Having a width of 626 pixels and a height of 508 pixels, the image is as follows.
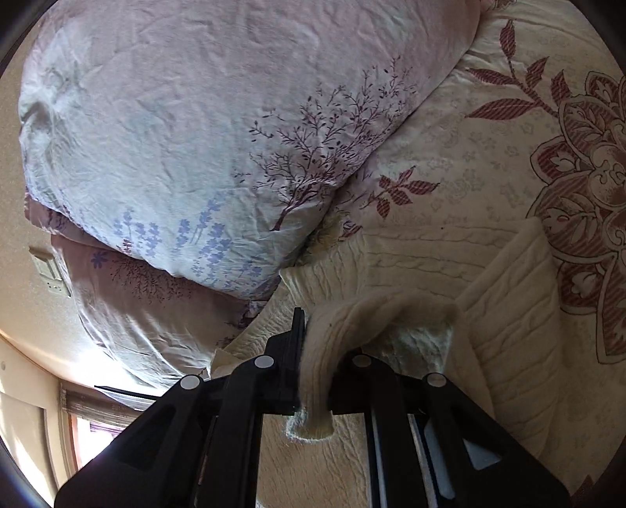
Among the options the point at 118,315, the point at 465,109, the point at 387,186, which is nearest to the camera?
the point at 465,109

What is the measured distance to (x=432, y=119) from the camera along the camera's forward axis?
0.118 meters

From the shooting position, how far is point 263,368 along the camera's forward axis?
0.074m

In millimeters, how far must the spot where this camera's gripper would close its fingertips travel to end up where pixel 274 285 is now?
118

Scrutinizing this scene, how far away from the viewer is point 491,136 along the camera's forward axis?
0.087 m

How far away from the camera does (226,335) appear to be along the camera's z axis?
0.929 ft

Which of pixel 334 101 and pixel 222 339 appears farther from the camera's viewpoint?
pixel 222 339

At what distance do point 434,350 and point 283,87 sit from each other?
0.443 feet

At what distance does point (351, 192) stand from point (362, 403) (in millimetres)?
149

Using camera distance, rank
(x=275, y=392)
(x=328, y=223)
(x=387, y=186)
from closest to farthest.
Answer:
(x=275, y=392)
(x=387, y=186)
(x=328, y=223)

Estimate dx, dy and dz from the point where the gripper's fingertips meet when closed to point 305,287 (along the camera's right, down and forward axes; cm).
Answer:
(-0.7, -1.0, 6.4)

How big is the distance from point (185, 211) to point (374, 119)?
0.130 m

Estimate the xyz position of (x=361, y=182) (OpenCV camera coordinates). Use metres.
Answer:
(0.036, -0.053, 0.171)

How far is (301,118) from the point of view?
0.107 metres

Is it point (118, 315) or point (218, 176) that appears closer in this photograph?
point (218, 176)

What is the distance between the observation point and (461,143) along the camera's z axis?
101mm

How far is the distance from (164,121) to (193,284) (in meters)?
0.219

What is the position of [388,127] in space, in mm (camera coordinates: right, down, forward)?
(49, -81, 134)

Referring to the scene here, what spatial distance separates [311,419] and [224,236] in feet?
0.445

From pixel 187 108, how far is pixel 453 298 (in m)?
0.151

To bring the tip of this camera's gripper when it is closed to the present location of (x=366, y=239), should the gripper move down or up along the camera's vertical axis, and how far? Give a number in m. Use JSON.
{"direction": "up", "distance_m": 0.045}

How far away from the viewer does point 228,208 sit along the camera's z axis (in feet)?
0.475

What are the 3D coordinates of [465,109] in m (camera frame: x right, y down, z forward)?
(0.088, -0.083, 0.099)

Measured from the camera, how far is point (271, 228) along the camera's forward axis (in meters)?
0.176

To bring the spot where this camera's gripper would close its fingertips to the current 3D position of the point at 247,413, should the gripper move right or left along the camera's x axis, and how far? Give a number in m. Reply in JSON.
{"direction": "left", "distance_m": 0.019}

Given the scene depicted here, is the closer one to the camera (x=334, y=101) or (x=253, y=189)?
(x=334, y=101)

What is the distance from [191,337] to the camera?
0.868 feet
